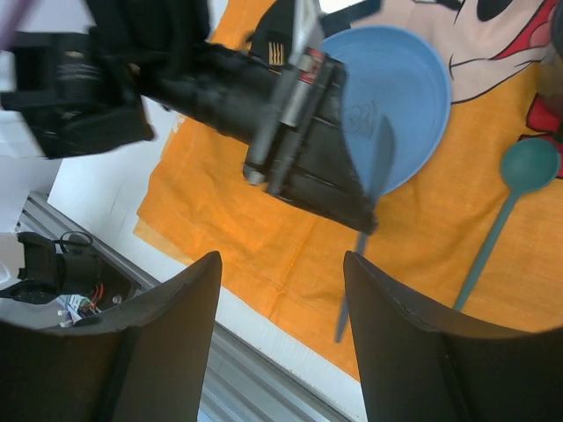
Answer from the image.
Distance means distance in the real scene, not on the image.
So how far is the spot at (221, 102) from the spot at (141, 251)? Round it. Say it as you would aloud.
thirty-seven centimetres
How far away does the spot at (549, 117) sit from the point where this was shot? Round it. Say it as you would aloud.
thirty centimetres
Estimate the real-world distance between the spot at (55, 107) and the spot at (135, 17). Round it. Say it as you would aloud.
eight centimetres
